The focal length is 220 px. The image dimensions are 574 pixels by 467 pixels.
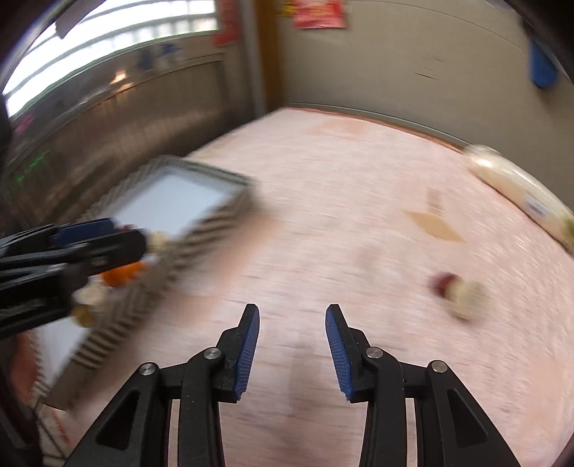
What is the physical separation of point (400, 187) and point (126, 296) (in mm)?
319

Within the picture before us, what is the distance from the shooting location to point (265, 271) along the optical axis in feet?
0.597

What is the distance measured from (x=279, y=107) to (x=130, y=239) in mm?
757

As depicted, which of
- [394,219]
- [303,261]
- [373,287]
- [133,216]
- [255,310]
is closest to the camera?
[255,310]

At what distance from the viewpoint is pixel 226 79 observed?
47.4 centimetres

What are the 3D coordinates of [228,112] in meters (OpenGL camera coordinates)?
(-0.177, 0.427, -0.545)

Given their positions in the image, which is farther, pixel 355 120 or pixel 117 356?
pixel 355 120

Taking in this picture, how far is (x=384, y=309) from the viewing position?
5.99 inches

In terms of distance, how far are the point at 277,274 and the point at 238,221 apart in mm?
80

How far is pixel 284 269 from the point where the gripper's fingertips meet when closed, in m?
0.058

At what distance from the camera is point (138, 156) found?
1.268 ft

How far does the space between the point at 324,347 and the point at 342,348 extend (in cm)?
6.2

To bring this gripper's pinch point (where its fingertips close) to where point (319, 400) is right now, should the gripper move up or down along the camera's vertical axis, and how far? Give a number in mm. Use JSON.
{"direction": "down", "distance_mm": 54}

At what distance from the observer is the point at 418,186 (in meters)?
0.254

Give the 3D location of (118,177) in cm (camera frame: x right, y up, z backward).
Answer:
(-37.7, 17.2, -36.5)

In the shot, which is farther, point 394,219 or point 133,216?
point 133,216

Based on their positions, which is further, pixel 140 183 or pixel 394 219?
pixel 140 183

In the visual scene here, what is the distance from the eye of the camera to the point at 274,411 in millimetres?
113

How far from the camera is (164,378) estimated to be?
2.50 inches

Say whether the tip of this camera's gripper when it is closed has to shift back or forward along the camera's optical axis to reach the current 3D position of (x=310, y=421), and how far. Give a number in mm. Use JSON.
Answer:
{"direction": "back", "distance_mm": 22}

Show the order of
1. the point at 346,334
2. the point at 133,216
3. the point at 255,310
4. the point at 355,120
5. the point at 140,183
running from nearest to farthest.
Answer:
the point at 346,334, the point at 255,310, the point at 133,216, the point at 140,183, the point at 355,120

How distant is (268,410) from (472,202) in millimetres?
348

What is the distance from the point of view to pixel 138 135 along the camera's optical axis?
36.1cm

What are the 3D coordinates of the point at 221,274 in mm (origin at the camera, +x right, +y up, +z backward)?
(-57, -17, -183)

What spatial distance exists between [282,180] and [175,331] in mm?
212

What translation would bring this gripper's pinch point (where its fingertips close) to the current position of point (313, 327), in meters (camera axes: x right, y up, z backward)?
(0.017, -0.014, -0.019)

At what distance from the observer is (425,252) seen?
0.184m
